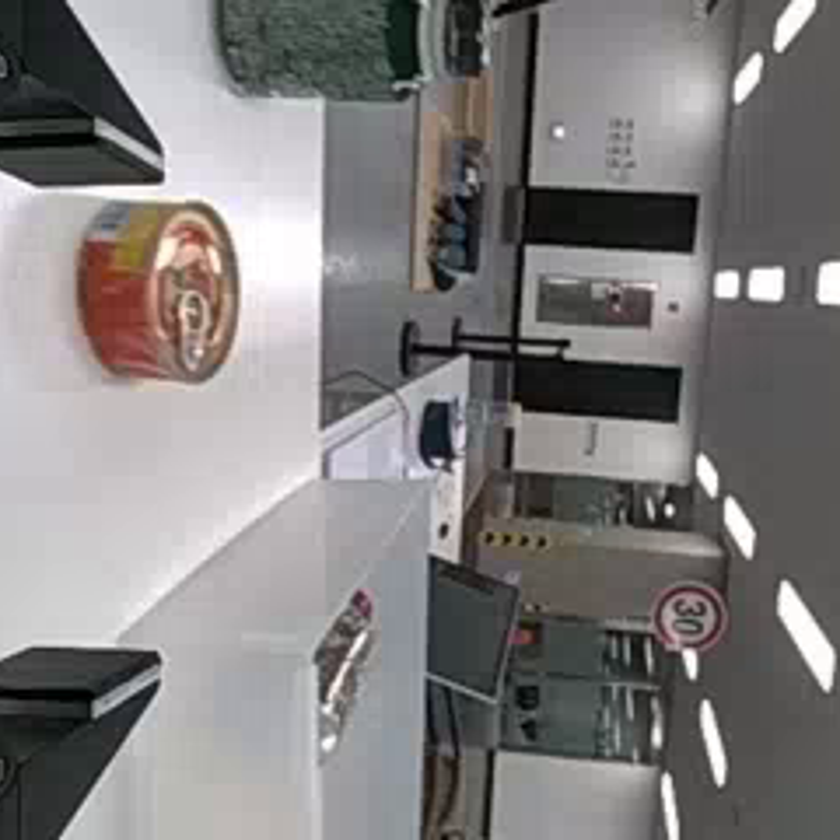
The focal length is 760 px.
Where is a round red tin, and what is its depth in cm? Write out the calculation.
Pixel: (152, 295)
Edges: (157, 204), (157, 379)
Size in the image = 379 − 204 = 175 px
Real size ≈ 6.8 cm
Depth = focal length × real size ÷ size in the image = 760 × 6.8 ÷ 175 = 29.5 cm
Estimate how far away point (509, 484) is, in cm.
891.7
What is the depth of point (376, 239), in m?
4.024
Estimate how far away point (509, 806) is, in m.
8.058
